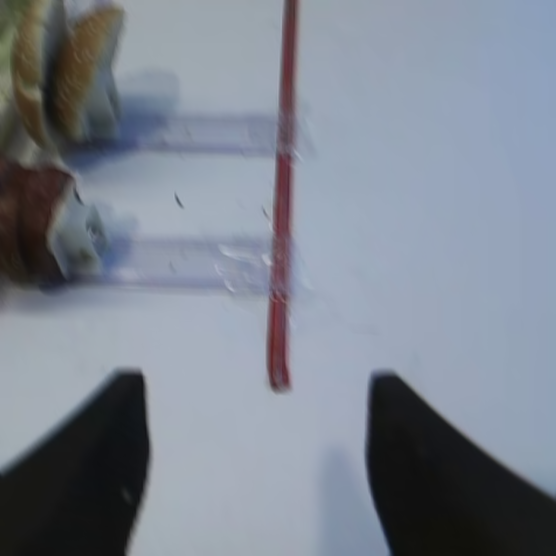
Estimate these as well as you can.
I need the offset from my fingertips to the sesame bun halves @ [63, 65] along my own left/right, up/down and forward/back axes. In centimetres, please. left: 11.2 centimetres, up: 5.5 centimetres, forward: 25.4 centimetres
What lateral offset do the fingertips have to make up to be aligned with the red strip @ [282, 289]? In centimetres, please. right: 1.5 centimetres
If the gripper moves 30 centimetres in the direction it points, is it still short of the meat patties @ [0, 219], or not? nope
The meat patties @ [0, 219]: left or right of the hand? left
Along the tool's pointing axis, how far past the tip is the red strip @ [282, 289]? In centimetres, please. about 20.3 centimetres
